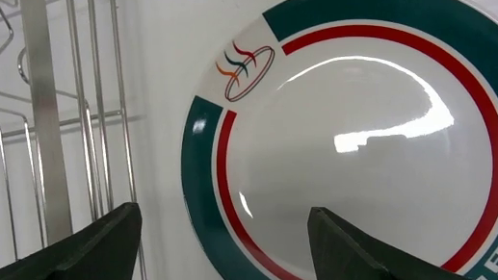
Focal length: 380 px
Q1. In terms of the image's left and right, which way does the rack at (6, 111) go to reach the plate at (368, 101)?
A1. Right.

Q2. fingertips past the plate at (368, 101) after moving the gripper 5.1 centimetres forward?
A2. No.

Q3. If the gripper moves 40 centimetres straight forward, do its fingertips undershoot the position level with the rack at (6, 111)?
A3. No.

